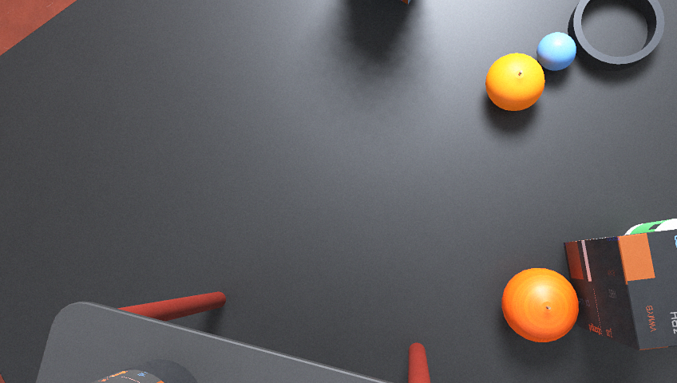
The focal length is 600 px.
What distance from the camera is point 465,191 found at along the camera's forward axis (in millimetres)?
660

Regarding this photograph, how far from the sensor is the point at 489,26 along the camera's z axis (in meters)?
0.68

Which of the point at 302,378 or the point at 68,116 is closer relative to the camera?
the point at 302,378

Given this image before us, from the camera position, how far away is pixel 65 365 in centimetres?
40.7

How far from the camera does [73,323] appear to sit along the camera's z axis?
0.41m

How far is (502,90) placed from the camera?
62.0 cm

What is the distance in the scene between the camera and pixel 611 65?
0.64 meters

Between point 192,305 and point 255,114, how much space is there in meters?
0.24

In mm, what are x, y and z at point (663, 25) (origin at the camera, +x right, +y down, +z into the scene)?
(339, -174, 632)

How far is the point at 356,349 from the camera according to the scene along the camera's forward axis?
65.5 cm

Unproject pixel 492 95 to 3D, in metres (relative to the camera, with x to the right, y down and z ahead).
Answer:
(0.162, -0.101, 0.633)

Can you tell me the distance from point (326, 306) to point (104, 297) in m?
0.26

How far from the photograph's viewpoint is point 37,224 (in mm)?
715

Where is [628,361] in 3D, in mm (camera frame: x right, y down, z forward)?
(299, 175, 622)

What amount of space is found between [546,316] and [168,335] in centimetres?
35.5

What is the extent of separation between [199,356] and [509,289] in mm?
330

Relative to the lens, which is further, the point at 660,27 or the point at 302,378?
the point at 660,27

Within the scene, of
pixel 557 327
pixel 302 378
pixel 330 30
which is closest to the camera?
pixel 302 378

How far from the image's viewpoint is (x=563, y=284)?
1.914 feet

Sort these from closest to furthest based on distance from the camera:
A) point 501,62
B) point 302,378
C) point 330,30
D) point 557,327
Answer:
point 302,378 < point 557,327 < point 501,62 < point 330,30

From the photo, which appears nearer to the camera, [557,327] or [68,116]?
[557,327]

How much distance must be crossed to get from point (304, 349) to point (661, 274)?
0.36 m

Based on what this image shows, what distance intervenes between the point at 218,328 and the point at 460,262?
27.7cm
